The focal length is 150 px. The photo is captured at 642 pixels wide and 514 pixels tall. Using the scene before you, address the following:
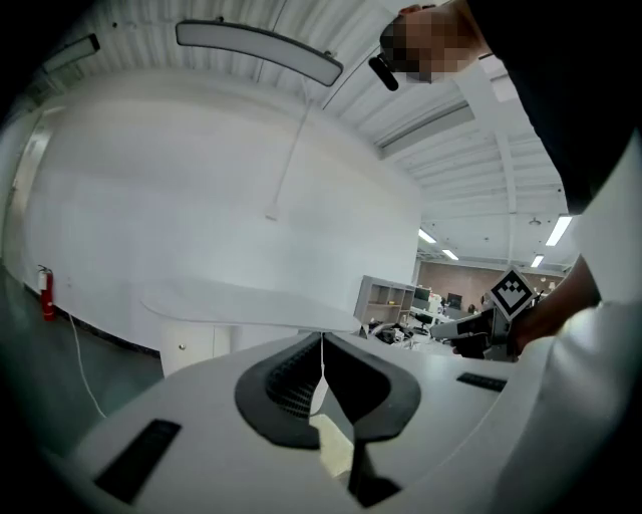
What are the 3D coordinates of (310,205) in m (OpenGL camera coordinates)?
(-0.091, 0.433, -1.188)

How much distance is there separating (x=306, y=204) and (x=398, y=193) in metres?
1.259

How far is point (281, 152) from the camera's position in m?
1.048

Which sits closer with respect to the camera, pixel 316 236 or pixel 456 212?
pixel 316 236

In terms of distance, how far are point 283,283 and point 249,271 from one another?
0.270m

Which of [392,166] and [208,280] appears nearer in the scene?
[208,280]

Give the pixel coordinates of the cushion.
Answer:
[332, 444]

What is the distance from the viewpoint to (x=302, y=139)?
3.660ft

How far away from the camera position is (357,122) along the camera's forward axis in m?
1.290

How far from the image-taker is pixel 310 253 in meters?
1.216

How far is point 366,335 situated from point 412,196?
6.156 feet

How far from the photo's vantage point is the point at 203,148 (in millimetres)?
777

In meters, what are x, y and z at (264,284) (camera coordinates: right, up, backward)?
(-0.422, -0.192, -1.066)

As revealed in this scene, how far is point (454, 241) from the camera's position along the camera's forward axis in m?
3.150

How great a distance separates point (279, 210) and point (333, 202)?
0.487 m

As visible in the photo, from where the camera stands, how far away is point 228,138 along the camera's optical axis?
0.851 meters

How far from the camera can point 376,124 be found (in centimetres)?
125.1
